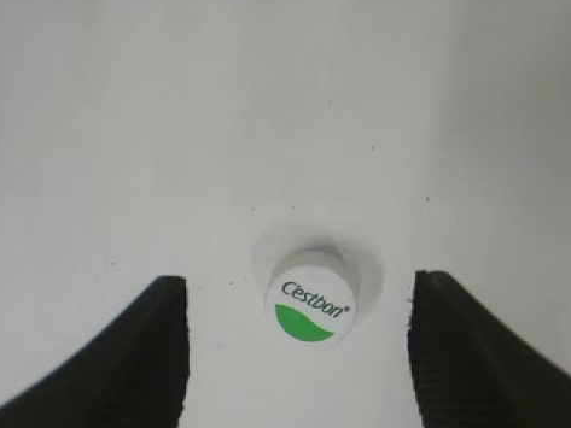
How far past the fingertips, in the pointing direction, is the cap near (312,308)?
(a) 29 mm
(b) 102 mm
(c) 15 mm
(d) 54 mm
a
